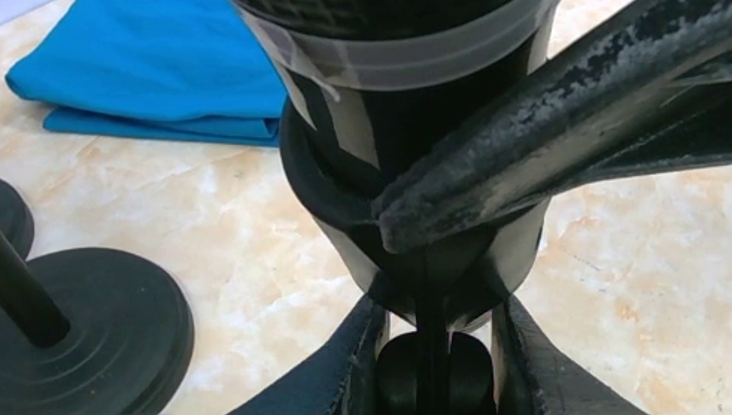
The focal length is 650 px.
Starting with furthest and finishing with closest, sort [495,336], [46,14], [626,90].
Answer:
[46,14] → [495,336] → [626,90]

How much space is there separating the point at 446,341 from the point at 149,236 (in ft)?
0.941

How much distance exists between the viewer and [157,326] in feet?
1.005

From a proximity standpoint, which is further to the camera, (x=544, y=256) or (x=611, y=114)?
(x=544, y=256)

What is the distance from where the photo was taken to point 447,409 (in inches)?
4.30

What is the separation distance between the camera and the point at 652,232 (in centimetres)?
34.6

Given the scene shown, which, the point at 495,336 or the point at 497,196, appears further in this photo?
the point at 495,336

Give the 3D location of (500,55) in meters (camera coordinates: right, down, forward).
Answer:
(0.015, -0.017, 0.070)

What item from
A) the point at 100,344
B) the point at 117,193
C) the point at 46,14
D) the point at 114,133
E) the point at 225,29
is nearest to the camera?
the point at 100,344

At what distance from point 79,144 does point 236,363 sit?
0.651 ft

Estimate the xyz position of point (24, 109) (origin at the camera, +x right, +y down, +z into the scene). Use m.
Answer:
(-0.221, -0.063, 0.449)

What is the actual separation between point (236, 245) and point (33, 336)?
104mm

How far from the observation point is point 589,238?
1.132 feet

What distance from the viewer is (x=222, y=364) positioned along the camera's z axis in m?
0.306

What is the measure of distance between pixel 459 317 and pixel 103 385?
0.221 m

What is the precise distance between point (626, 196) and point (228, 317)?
0.761ft

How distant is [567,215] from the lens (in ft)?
1.173

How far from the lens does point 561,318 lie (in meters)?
0.310

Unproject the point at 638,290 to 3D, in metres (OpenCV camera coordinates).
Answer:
(0.141, 0.043, 0.318)

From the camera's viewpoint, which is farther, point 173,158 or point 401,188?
point 173,158

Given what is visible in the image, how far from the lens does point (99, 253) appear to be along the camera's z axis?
13.34 inches

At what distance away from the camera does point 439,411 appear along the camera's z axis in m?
0.108

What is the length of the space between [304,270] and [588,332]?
0.148m
